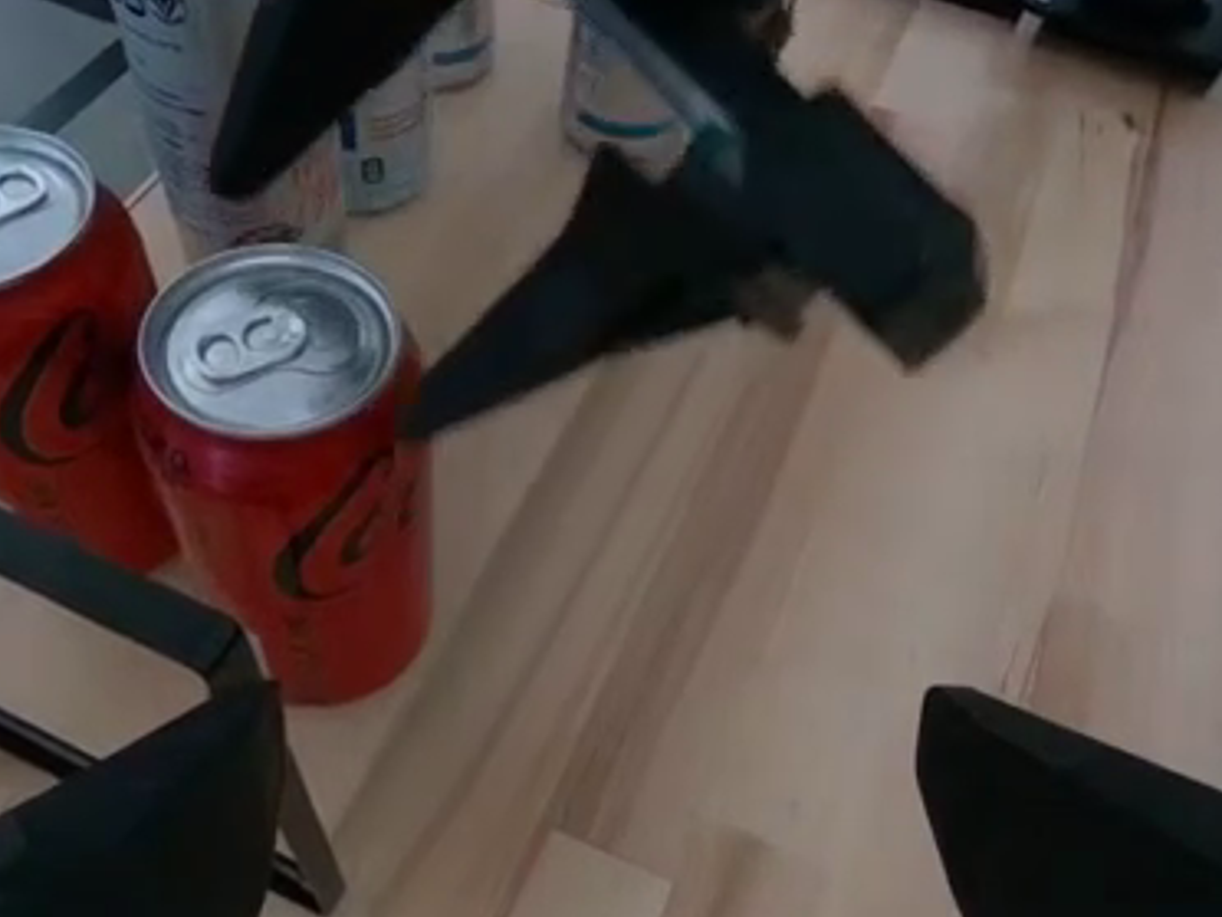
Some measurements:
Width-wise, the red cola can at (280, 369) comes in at 5.5 cm.
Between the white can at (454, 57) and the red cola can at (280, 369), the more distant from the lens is the white can.
